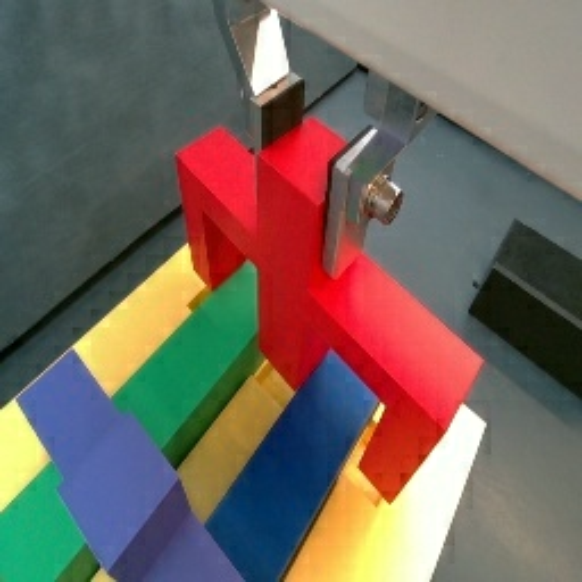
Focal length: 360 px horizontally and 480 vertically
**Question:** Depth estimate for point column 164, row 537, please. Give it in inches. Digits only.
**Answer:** 5.6

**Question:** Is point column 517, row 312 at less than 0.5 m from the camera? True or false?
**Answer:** true

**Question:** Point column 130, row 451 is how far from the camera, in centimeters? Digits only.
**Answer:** 13.1

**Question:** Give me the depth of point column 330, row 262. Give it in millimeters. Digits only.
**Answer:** 134

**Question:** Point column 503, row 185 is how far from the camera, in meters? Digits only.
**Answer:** 0.442

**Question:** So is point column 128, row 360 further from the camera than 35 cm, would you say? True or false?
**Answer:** false

